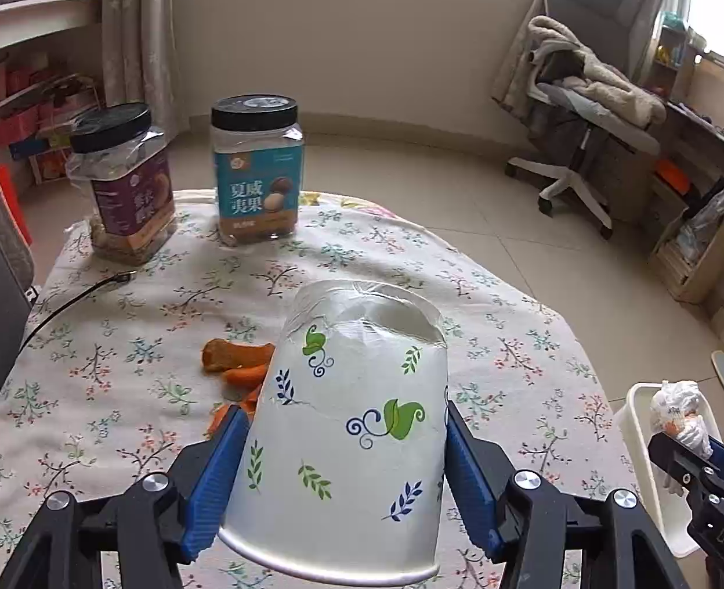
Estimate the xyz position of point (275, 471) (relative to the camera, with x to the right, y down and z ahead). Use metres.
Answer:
(-0.023, 0.047, 0.085)

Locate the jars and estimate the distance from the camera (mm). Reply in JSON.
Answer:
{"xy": [260, 171], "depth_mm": 347}

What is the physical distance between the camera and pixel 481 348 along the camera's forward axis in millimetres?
341

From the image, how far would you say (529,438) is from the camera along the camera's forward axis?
0.27 meters

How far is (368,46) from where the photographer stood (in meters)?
1.25

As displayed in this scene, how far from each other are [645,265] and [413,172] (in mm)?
1105

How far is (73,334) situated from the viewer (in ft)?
0.88

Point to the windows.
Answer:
[719, 3]

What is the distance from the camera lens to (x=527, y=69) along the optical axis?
1216 mm

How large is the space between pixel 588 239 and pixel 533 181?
1.504 ft

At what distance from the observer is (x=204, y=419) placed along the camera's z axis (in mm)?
244

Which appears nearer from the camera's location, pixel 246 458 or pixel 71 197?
pixel 246 458

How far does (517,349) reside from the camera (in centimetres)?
34.7

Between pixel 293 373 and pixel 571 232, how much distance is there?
1428 mm

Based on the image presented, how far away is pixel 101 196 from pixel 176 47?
1297mm

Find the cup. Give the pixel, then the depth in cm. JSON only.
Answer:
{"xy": [348, 431], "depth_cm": 9.2}

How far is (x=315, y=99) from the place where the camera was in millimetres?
1394

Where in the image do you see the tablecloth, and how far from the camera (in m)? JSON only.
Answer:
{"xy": [127, 357], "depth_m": 0.269}

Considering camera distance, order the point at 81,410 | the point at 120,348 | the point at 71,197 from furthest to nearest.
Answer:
the point at 71,197, the point at 120,348, the point at 81,410

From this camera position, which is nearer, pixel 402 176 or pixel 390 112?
pixel 402 176

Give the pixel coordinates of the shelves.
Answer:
[0,18]

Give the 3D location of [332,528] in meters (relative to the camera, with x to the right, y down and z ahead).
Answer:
(-0.007, 0.058, 0.076)
